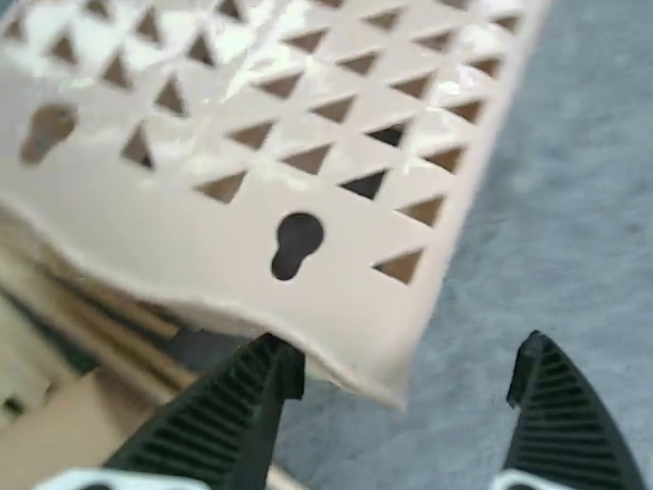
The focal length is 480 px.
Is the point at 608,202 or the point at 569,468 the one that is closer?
the point at 569,468

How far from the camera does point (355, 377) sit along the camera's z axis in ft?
0.38

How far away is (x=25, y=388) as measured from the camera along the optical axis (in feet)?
0.58

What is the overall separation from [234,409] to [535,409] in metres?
0.06

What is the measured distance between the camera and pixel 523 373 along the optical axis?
10.5 cm

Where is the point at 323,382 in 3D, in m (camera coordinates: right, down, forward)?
(-0.001, 0.052, 0.181)

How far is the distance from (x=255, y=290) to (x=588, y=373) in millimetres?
137

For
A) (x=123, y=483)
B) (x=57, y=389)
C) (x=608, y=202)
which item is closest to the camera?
(x=123, y=483)

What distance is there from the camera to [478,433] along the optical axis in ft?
0.58

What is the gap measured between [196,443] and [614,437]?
0.07 metres

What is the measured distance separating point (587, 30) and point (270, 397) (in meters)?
0.21

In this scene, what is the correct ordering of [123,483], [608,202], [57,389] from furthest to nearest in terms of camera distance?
1. [608,202]
2. [57,389]
3. [123,483]

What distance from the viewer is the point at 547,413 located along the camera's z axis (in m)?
0.09

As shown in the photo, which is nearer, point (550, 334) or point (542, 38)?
point (550, 334)

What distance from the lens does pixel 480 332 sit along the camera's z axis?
186 millimetres

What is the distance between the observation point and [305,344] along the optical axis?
0.391 feet

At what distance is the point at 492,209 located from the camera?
0.20 m

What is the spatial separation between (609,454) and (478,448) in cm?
10.6

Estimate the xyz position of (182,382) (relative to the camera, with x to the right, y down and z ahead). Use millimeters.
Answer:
(-53, 51, 179)

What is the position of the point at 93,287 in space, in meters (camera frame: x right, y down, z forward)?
(-0.089, 0.016, 0.187)

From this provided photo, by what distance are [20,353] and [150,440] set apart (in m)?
0.13

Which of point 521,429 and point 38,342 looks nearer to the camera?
point 521,429

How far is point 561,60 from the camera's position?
0.21 meters
